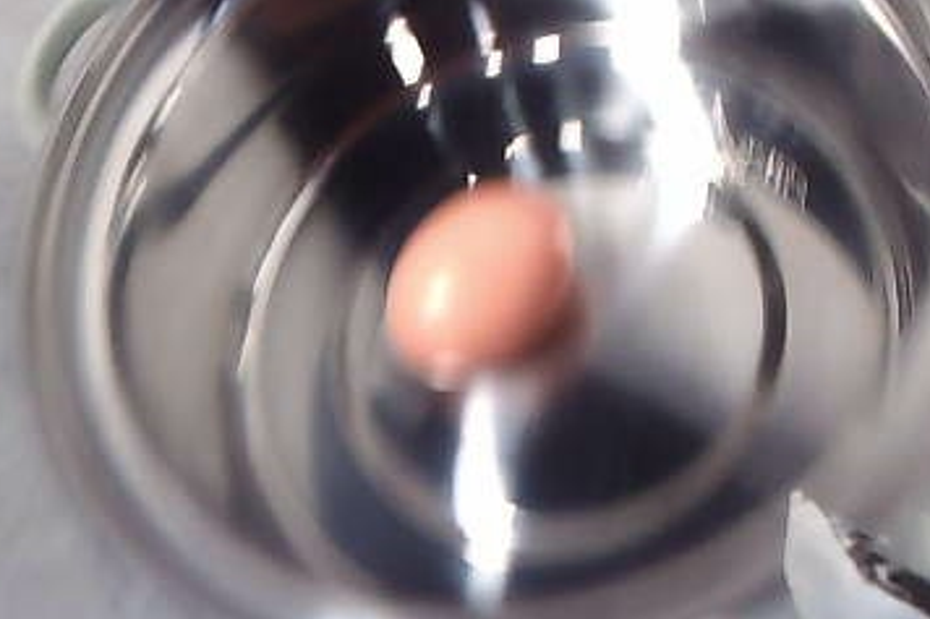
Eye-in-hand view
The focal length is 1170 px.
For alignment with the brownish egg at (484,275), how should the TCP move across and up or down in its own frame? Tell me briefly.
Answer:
Go 0.024 m to the right and 0.027 m down.
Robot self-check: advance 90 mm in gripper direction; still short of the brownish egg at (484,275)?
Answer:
Yep.
